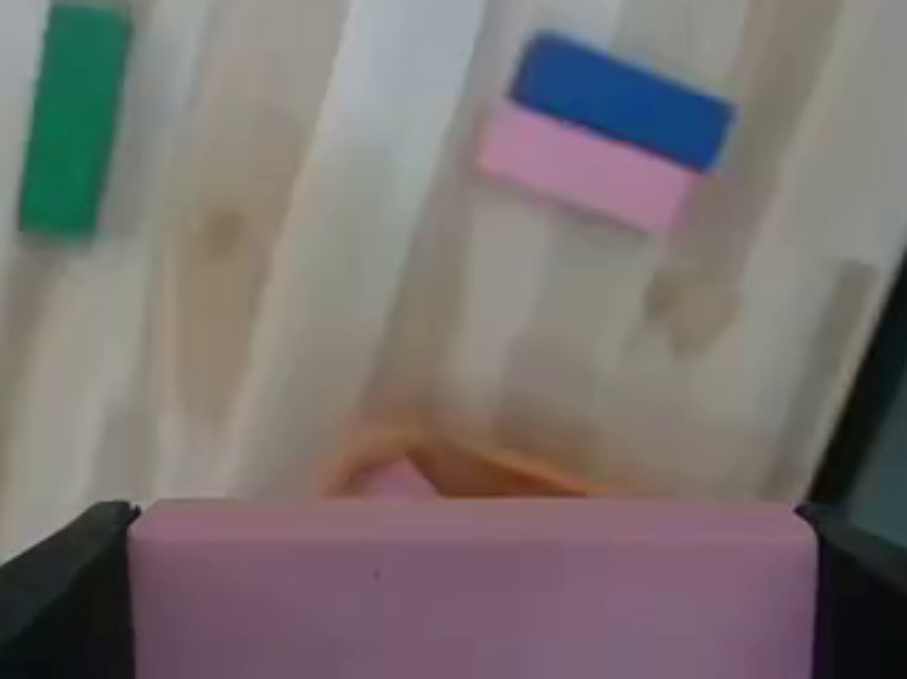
For the pink block at column 556, row 618 to have a smaller x coordinate than the green block at column 85, row 26, which way must the x-axis increase across the image: right or left?
Answer:
Left
If the gripper were lined up over the green block at column 85, row 26 but meant to reach the blue block at column 612, row 97, which way should it shift in the image, right or left?
Answer:
Right
Flicking between left and right images of a stereo camera here, which would appear to jump more: the pink block at column 556, row 618 or the blue block at column 612, row 97?
Answer:
The pink block
If a grayscale depth render shows close things white and distant things black, which would be whiter, the pink block at column 556, row 618 or the green block at column 85, row 26?
Answer:
The pink block
